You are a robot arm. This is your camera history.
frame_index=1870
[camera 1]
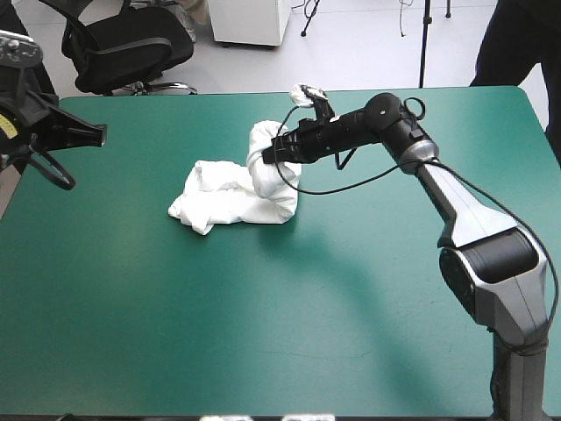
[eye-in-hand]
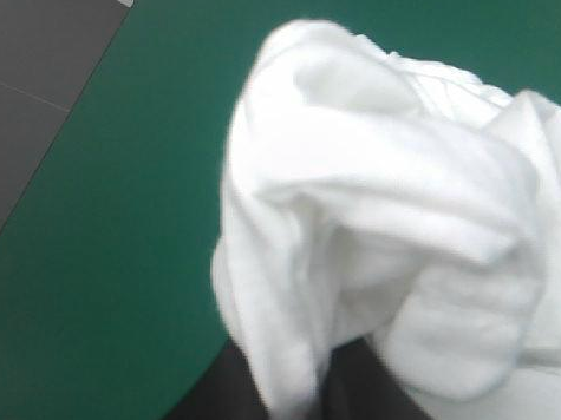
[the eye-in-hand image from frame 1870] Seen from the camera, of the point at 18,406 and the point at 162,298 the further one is the point at 18,406.
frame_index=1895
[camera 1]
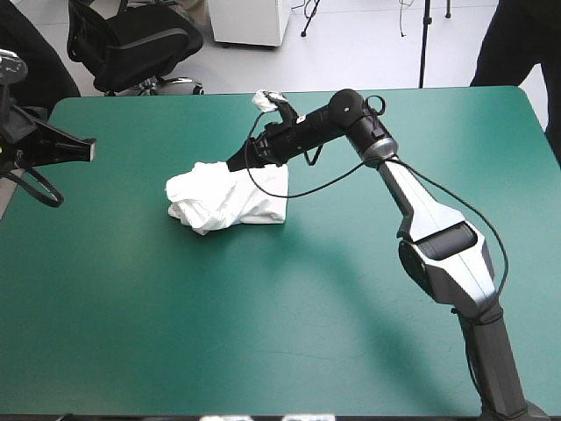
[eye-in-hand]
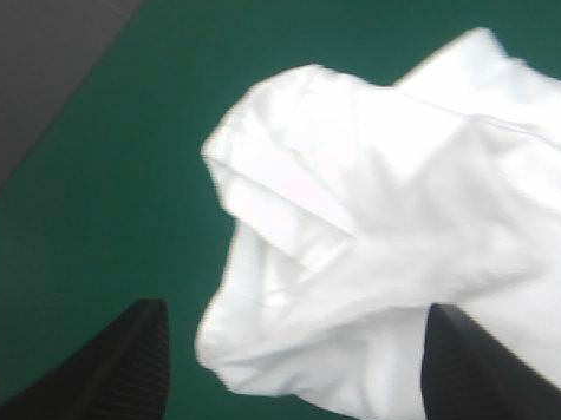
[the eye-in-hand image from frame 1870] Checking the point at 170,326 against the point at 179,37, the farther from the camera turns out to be the point at 179,37.
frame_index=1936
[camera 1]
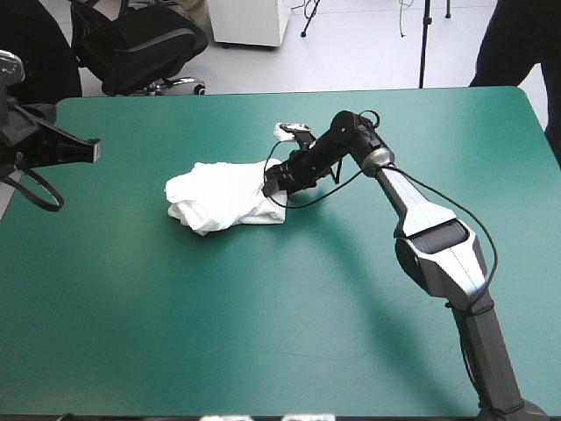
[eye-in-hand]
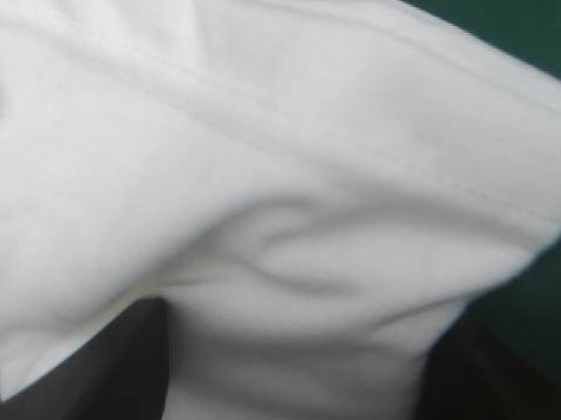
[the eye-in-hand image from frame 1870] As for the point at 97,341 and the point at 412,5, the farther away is the point at 97,341.
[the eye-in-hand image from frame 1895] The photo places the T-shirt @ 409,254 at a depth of 8 inches.
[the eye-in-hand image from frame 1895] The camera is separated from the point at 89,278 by 19 inches.
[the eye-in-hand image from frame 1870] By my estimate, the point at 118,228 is 20 inches from the camera.
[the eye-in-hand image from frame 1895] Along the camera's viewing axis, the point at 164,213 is 17 inches out.
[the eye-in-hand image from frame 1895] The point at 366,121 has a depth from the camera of 9 inches.
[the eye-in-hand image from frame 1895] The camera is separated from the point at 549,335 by 7 inches.
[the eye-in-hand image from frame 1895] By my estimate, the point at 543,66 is 10 inches from the camera.
